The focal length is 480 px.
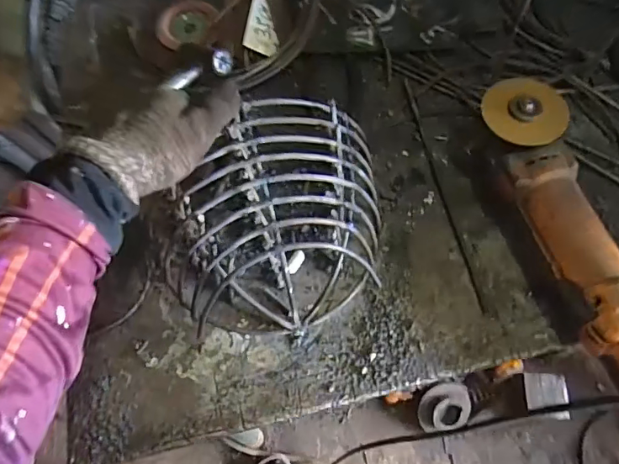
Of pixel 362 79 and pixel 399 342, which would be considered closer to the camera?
pixel 399 342

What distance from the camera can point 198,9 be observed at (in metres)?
0.629

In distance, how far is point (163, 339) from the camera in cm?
44.0

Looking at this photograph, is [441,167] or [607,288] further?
[441,167]

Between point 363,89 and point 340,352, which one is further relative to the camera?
point 363,89

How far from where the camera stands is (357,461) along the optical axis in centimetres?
118.6

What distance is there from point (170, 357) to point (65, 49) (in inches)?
15.97

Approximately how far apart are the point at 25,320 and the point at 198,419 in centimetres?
18.5

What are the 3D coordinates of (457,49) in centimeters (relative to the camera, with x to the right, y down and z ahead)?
(17.9, -22.1, 58.5)

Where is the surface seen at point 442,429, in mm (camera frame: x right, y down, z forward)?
(320, 475, 1162)

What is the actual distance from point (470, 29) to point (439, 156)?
17.2cm

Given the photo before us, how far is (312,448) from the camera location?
1.190m

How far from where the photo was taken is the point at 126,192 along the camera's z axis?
1.115ft

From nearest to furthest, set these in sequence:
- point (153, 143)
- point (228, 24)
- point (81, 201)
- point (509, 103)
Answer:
1. point (81, 201)
2. point (153, 143)
3. point (509, 103)
4. point (228, 24)

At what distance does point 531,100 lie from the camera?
0.445 metres

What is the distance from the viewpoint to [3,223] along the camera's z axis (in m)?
0.301

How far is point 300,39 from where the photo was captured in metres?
0.570

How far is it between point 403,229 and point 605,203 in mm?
211

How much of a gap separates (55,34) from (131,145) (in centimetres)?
33.8

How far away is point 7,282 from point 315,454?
1062 millimetres

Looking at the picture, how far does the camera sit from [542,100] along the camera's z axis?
0.446 meters

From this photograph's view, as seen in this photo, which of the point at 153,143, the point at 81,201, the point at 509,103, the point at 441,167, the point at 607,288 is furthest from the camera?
the point at 441,167

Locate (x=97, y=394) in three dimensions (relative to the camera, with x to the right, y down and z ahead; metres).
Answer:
(-0.182, 0.140, 0.416)
